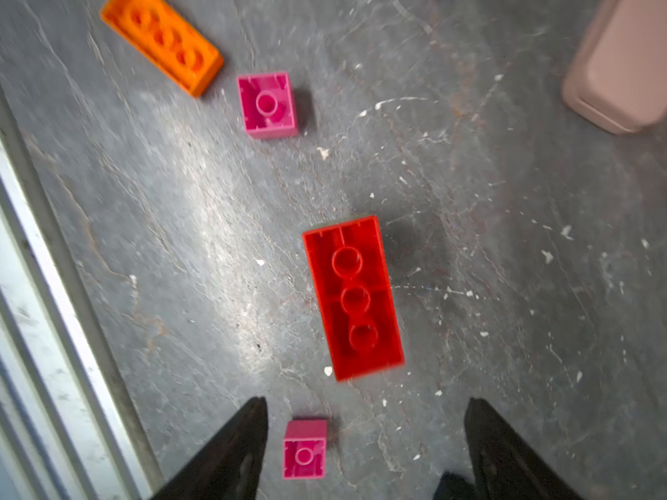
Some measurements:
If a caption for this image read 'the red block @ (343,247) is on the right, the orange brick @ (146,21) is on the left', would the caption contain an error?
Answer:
no
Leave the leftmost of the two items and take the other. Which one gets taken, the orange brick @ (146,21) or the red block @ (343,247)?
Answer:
the red block
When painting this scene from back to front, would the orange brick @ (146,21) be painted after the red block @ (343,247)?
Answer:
no
